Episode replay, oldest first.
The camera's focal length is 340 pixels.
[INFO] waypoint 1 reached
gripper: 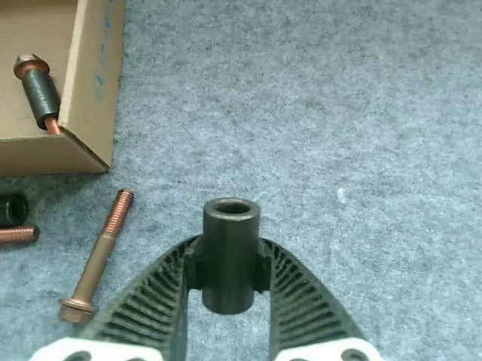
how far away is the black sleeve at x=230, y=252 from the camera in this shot approx. 0.107 m
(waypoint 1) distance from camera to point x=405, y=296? approx. 0.182 m
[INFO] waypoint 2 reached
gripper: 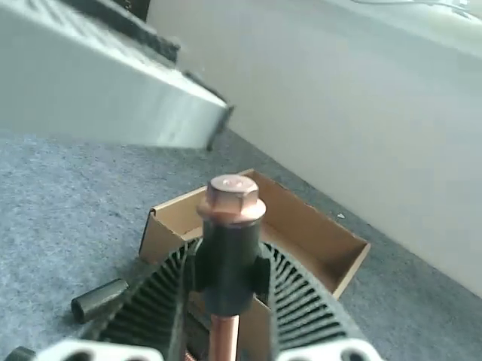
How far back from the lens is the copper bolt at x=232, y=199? approx. 0.100 m
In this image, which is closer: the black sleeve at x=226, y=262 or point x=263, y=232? the black sleeve at x=226, y=262
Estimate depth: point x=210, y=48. approx. 0.598 m
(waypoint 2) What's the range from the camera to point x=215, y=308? approx. 0.114 m
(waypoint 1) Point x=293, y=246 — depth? approx. 0.193 m
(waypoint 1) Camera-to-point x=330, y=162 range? approx. 0.209 m
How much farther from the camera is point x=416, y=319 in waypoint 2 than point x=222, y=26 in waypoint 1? 0.095 m
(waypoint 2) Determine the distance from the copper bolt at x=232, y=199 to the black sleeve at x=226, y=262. approx. 0.021 m
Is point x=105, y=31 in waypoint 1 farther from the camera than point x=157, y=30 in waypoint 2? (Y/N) N
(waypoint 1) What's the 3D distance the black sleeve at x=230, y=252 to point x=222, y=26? approx. 0.196 m
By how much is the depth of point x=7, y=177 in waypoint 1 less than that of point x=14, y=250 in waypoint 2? 0.042 m
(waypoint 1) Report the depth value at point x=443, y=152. approx. 0.209 m
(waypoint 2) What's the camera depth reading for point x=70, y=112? approx. 0.067 m
